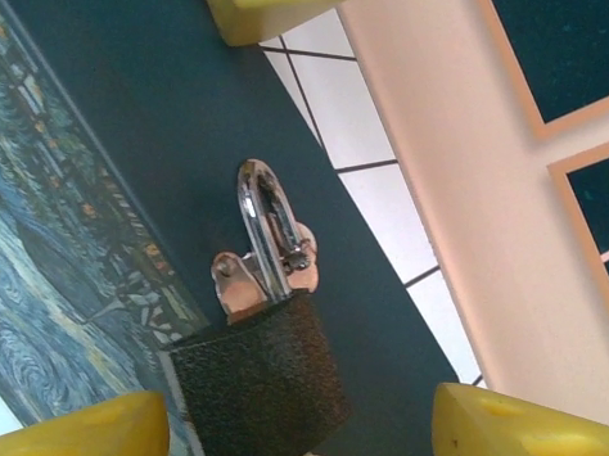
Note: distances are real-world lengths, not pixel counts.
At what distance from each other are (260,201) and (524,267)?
378 mm

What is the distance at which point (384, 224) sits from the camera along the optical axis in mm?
404

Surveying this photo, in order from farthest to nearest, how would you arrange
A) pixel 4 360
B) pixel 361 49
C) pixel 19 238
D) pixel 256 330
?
pixel 361 49, pixel 4 360, pixel 19 238, pixel 256 330

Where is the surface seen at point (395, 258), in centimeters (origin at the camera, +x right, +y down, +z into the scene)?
(7.0, 2.4, 39.9)

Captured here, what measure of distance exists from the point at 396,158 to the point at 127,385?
1.250 feet

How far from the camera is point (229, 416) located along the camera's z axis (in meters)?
0.09

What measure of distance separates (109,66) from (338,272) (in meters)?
0.08

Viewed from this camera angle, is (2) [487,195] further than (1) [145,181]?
Yes

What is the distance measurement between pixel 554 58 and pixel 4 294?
1.350ft

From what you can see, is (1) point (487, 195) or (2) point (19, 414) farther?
(1) point (487, 195)

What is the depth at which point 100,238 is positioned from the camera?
110 millimetres

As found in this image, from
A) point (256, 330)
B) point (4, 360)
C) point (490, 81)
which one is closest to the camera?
point (256, 330)

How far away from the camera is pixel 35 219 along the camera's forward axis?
0.391 ft

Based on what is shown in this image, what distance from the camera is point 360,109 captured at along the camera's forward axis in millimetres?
435

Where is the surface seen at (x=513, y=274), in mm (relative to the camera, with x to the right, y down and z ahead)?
(180, 40, 443)

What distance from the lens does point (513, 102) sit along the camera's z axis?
0.42m

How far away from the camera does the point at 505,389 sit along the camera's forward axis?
45.9 cm

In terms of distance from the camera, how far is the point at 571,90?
0.40 meters

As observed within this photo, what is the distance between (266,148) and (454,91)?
0.36 m

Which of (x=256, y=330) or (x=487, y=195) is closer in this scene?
(x=256, y=330)

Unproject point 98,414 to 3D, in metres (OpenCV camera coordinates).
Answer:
(-0.033, 0.030, 0.079)

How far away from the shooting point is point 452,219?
18.24 inches
